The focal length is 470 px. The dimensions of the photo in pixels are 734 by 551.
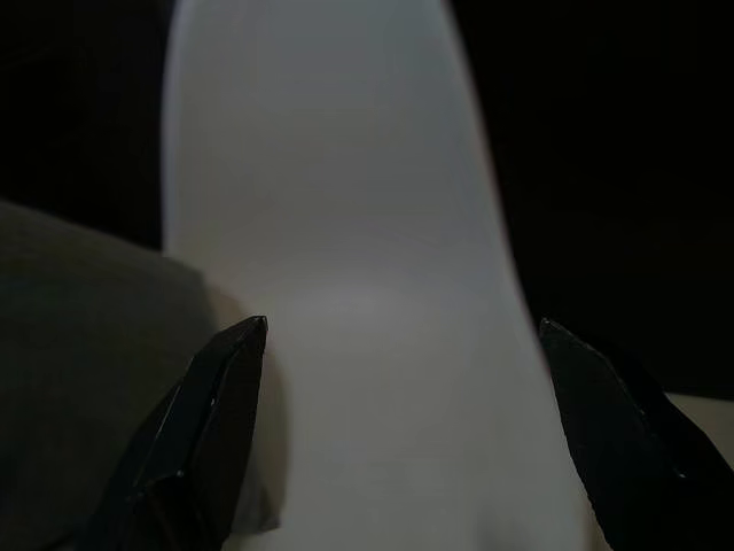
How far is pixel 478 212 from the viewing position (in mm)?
469

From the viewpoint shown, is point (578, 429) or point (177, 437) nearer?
point (177, 437)

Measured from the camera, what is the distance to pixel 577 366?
0.319ft

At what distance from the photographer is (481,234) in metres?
0.48

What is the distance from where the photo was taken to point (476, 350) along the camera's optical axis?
0.46 metres

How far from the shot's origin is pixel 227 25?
410mm

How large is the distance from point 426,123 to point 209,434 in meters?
0.40

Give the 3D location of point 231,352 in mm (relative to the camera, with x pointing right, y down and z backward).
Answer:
(-27, 17, -91)

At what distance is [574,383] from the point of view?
9.7 cm

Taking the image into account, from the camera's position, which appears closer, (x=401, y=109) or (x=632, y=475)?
(x=632, y=475)

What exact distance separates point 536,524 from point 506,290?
0.21m

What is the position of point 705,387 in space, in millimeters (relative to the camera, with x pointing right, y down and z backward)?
(609, 212, -825)

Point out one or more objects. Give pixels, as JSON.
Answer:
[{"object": "pillow", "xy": [92, 344]}]

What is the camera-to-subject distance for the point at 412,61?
1.348 ft

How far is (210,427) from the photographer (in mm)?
76

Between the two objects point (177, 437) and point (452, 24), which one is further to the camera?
point (452, 24)

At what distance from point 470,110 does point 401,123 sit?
0.06 m

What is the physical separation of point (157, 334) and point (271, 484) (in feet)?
0.62
